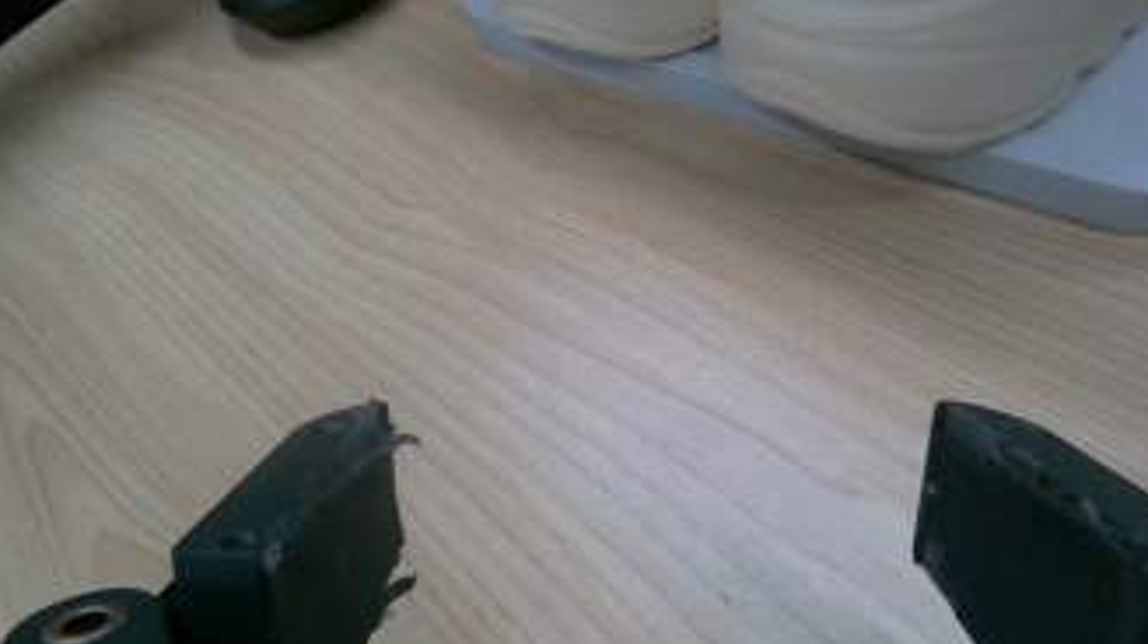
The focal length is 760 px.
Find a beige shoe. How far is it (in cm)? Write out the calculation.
Pixel: (922, 68)
Opposite edges: (729, 70), (1090, 70)
Size in the image = 1090 - 729 = 361 px
True size ~ 8.0 cm
Distance from the camera = focal length * true size / size in the image = 760 * 8.0 / 361 = 16.8 cm
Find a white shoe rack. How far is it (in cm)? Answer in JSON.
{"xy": [1135, 159], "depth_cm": 16.4}
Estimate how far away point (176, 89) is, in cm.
31.6
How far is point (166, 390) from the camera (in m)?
0.227
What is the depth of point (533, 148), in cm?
23.7
